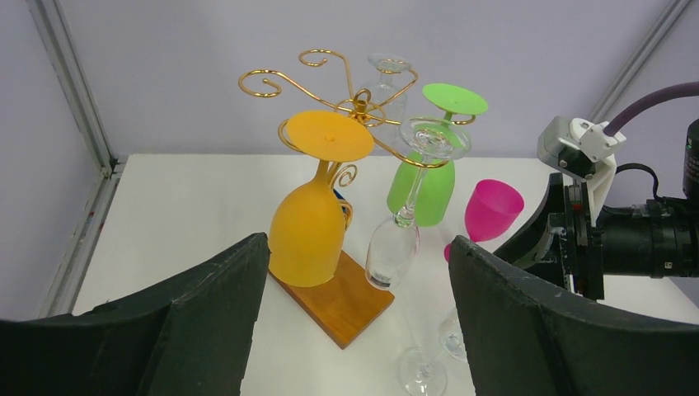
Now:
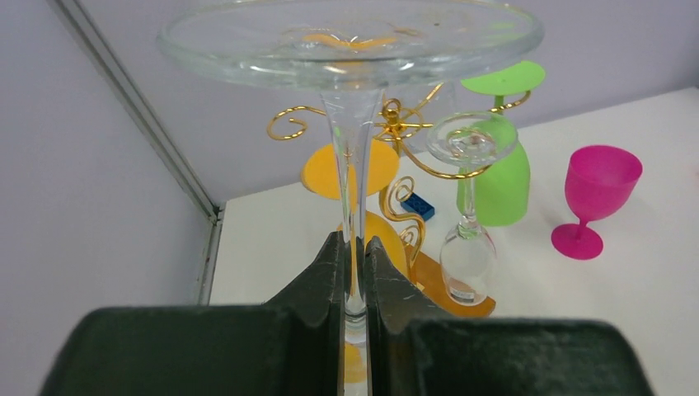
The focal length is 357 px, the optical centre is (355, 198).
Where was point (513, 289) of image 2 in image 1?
[409, 289]
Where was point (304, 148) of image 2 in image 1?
[233, 121]
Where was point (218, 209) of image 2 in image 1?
[116, 161]
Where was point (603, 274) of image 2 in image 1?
hidden
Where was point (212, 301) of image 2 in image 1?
[94, 258]
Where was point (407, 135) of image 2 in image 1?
[369, 125]
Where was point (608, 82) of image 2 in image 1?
[504, 137]
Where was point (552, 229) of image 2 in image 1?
[445, 245]
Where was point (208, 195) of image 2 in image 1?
[107, 142]
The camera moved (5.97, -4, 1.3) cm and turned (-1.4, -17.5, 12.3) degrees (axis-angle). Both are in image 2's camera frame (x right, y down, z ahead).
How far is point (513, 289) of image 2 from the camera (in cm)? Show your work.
In image 1: (409, 289)
Lens distortion: small
Without the rotation = (409, 289) rotated by (1.4, 17.5, -12.3) degrees = (548, 262)
Shift in x = 548 - 513 = 35 px
Pixels from centre = 548 - 355 = 193 px
Depth = (focal length * move right - pixels from centre * move ahead) / shift = (357 * 5.97 - 193 * 1.3) / 35 = (2131.29 - 250.9) / 35 = 1880.39 / 35 = 53.7 cm
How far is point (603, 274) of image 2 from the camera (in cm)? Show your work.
In image 1: hidden, so can't triangulate
Depth by eye ~ 53.1 cm
